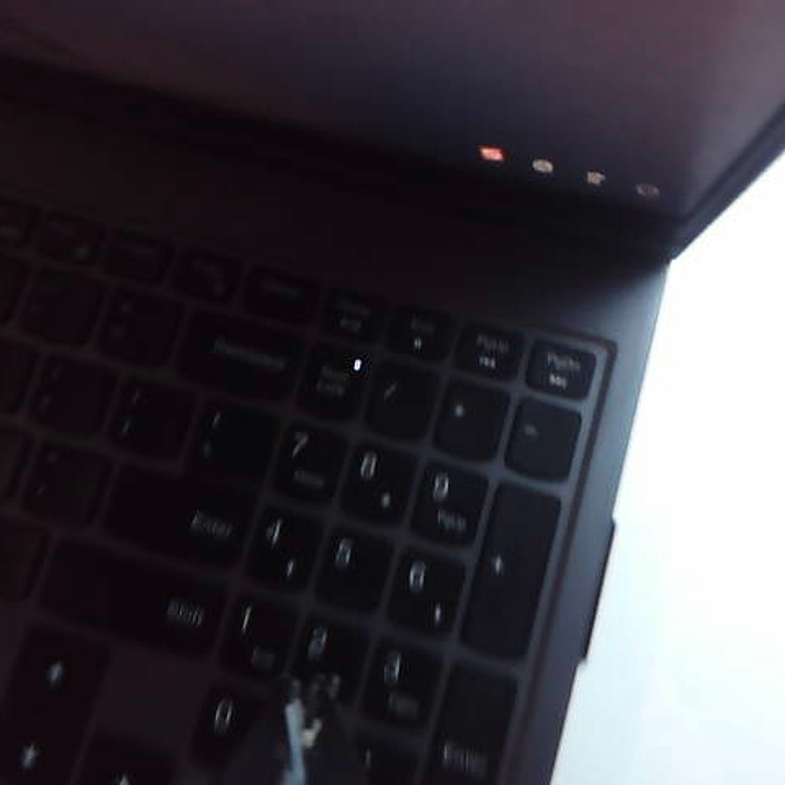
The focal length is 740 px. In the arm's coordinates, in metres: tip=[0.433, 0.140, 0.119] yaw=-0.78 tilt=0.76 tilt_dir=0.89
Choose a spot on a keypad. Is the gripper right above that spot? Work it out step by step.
Keypad: at (375, 558)
Spot straight below the gripper: (352, 628)
Error right in the picture ~ 0.004 m
Error up in the picture ~ 0.014 m
Picture right, in the arm's axes = (cos(yaw), sin(yaw)) = (cos(-0.78), sin(-0.78)) = (0.711, -0.703)
Picture up, in the arm's axes = (-sin(yaw), cos(yaw)) = (0.703, 0.711)
Move = error right * picture right + error up * picture up = 0.004 * (0.711, -0.703) + 0.014 * (0.703, 0.711) = (0.013, 0.007) m
Target = tip + move = (0.433, 0.140) + (0.013, 0.007) = (0.446, 0.147) m
Distance to move = sqrt(0.013**2 + 0.007**2) = 0.015 m
Lined up (within 0.02 m)? 0.015 < 0.02, so yes
